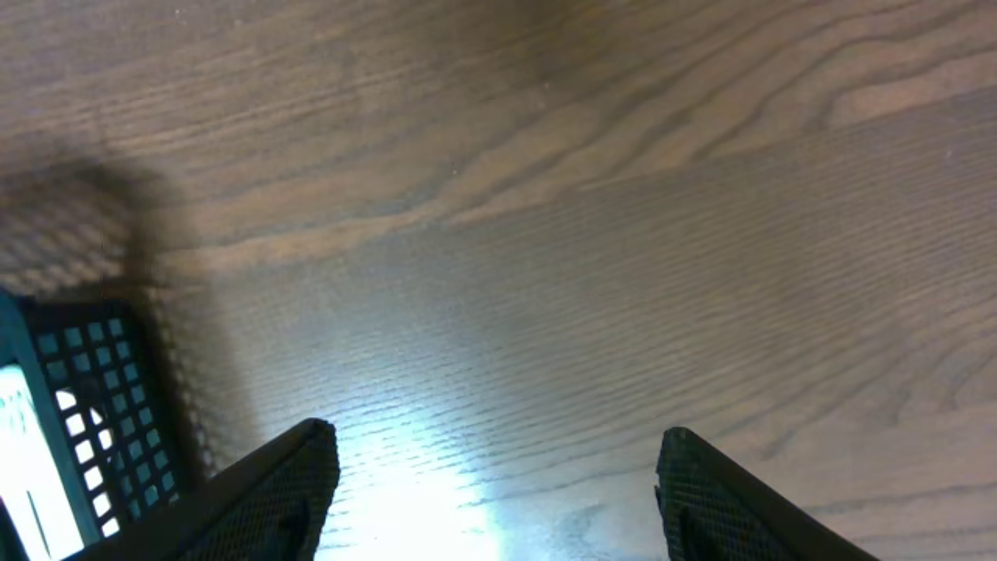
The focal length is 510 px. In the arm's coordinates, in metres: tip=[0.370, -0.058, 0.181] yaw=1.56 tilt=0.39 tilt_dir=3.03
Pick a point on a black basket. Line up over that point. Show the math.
Black basket: at (73, 343)
Spot straight below the gripper: (482, 327)
Gap right in the image ≈ -0.185 m
Gap up in the image ≈ 0.000 m
Image right, in the arm's axes = (cos(yaw), sin(yaw)) = (cos(1.56), sin(1.56)) = (0.011, 1.000)
Image up, in the arm's axes = (-sin(yaw), cos(yaw)) = (-1.000, 0.011)
Move = gap right · image right + gap up · image up = -0.185 · (0.011, 1.000) + 0.000 · (-1.000, 0.011) = (-0.002, -0.185) m
Goal = tip + move = (0.370, -0.058) + (-0.002, -0.185) = (0.368, -0.243) m
Length of the move = √((-0.002)² + (-0.185)²) = 0.185 m
Lined up already (within 0.02 m)? 0.185 ≥ 0.02, so no
